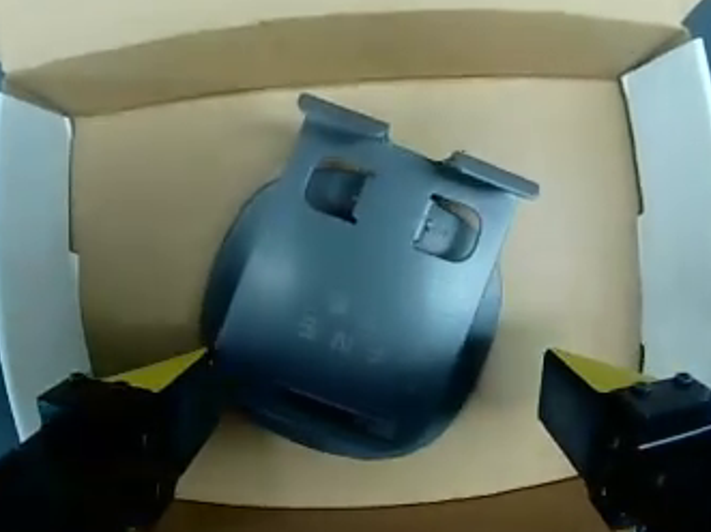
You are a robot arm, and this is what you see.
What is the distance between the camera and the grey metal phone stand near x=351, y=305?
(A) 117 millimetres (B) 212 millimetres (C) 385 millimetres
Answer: (A)
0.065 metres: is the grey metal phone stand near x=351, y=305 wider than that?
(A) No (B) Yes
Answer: (B)
